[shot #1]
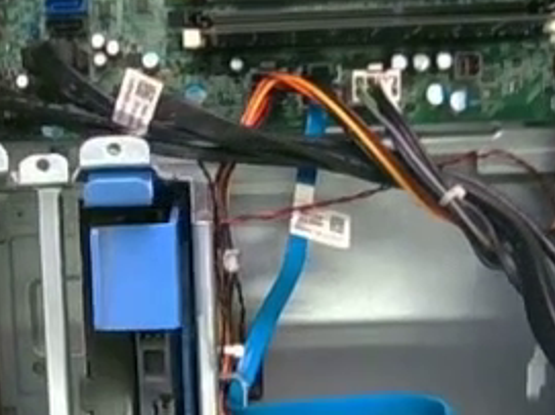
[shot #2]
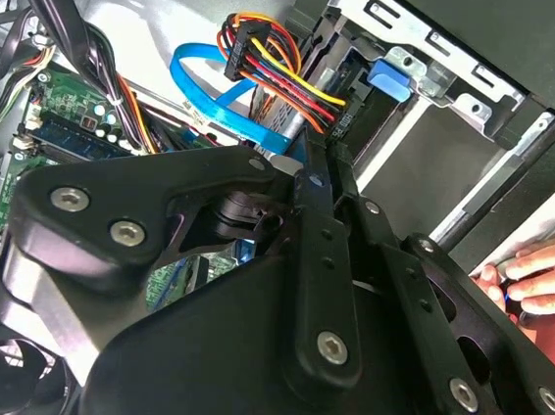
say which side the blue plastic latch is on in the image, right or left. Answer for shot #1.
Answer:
Left.
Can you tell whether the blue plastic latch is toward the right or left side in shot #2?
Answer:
Right.
